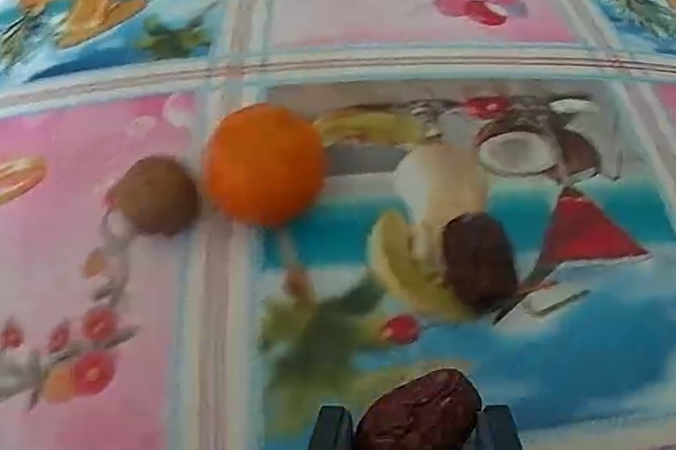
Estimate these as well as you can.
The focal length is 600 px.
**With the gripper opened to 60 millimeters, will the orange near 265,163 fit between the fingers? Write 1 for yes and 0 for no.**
1

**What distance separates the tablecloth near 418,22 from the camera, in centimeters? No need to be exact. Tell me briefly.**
In camera coordinates, the tablecloth near 418,22 has a depth of 22 centimeters.

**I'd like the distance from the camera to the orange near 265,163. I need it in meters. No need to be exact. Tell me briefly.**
In camera coordinates, the orange near 265,163 has a depth of 0.14 meters.

